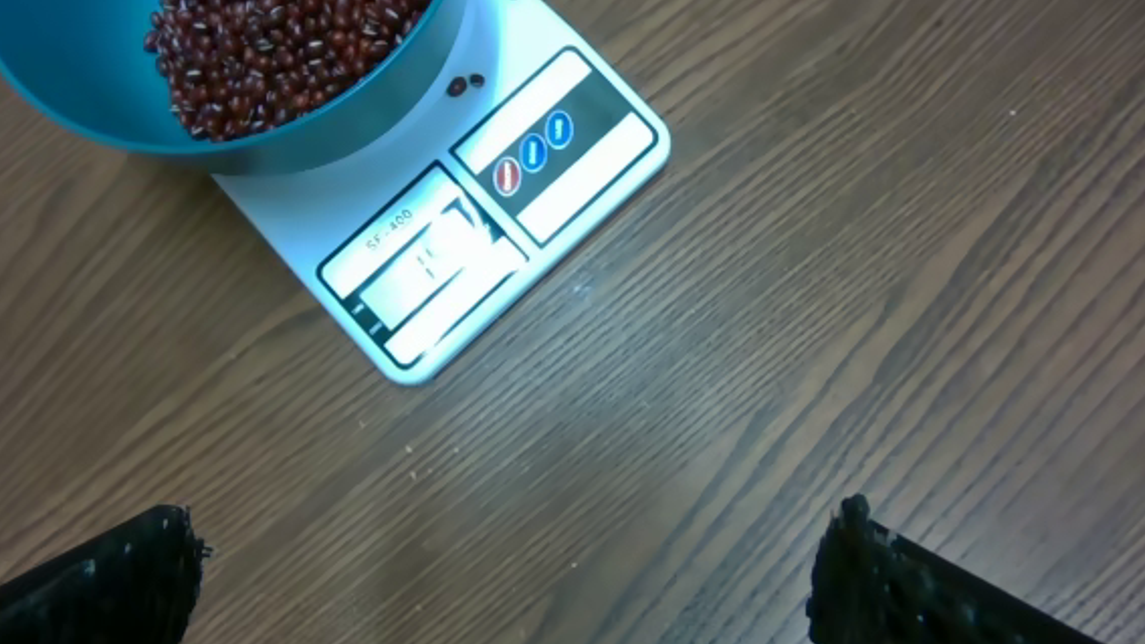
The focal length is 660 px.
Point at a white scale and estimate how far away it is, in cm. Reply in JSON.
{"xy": [423, 229], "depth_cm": 26.5}
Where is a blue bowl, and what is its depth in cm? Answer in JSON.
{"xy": [63, 1], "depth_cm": 23.3}
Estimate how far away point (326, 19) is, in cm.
24.2
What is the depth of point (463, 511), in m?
0.26
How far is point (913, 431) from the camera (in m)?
0.25
